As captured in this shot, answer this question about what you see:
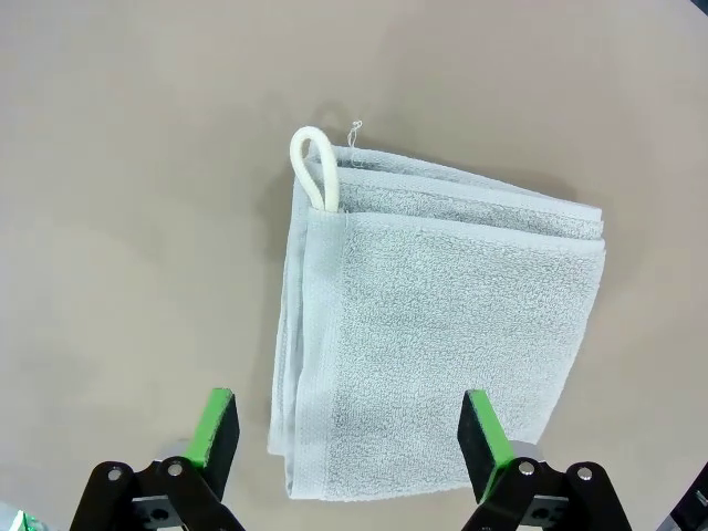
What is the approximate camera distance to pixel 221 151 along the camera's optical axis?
18.2cm

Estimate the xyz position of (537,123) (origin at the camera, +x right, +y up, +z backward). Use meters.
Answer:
(0.094, 0.078, -0.184)

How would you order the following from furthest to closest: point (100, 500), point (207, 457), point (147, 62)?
point (147, 62) > point (207, 457) > point (100, 500)

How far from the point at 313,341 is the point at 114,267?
12.0 centimetres

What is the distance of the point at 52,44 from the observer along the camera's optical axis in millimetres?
152

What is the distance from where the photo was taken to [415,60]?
0.565ft

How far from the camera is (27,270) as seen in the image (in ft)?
0.636

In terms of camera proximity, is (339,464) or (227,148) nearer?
(227,148)

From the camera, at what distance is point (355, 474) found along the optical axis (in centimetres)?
22.4

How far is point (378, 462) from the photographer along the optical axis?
0.224 m

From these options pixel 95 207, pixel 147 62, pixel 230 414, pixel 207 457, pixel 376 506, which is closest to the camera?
pixel 207 457

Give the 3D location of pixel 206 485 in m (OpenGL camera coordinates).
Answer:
(-0.035, -0.050, -0.080)

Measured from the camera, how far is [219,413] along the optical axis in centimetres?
11.0

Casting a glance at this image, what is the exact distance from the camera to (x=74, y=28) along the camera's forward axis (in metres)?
0.151

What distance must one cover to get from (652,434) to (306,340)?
1.066 feet

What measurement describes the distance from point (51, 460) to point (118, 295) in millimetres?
203

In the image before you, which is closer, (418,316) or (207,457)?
(207,457)

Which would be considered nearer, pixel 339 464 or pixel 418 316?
pixel 418 316

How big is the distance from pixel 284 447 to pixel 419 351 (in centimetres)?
10.1

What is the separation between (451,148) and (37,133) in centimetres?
23.3

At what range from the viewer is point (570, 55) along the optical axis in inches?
6.77

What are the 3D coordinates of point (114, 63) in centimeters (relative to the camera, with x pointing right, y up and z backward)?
(-12.6, 10.9, -16.1)

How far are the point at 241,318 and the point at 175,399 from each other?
3.08 inches
